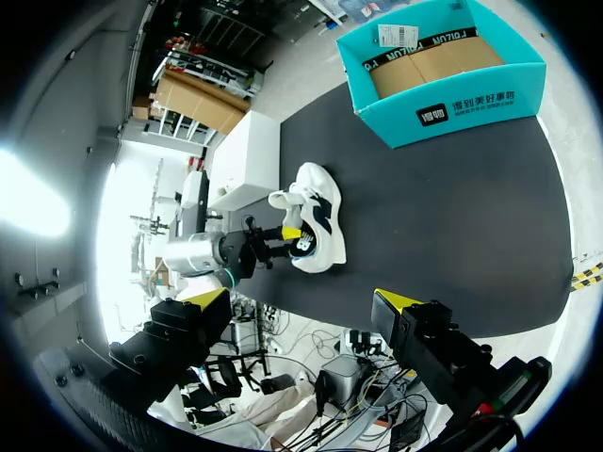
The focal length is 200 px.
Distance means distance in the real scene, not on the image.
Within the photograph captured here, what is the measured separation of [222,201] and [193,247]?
37.1 cm

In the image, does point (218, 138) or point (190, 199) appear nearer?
point (190, 199)

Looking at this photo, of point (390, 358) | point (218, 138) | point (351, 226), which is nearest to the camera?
point (351, 226)

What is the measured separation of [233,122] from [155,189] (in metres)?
2.067

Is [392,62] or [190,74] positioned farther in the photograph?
[190,74]

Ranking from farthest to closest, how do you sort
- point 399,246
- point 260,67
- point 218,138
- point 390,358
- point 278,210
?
point 218,138
point 260,67
point 390,358
point 278,210
point 399,246

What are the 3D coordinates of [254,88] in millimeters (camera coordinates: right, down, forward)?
(-840, -2338, 2840)

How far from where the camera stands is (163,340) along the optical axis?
0.174 ft

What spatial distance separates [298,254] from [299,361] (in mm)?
1621

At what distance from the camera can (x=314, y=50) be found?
195.5 centimetres

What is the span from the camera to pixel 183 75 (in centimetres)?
212.7

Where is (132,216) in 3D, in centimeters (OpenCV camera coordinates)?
(-147.1, -5.2, 125.4)

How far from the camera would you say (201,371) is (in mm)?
1376

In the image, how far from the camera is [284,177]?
2.219ft

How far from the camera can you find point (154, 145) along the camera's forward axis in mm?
3788

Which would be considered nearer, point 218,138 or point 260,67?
point 260,67

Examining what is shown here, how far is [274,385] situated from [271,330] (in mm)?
603

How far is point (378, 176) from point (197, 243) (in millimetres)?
453

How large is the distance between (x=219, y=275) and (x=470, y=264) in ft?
1.776

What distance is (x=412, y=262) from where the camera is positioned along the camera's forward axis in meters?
0.348

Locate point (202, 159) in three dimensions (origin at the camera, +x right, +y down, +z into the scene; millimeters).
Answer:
(-2817, -1746, 4880)

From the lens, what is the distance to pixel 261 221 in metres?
0.750

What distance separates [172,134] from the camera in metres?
4.065
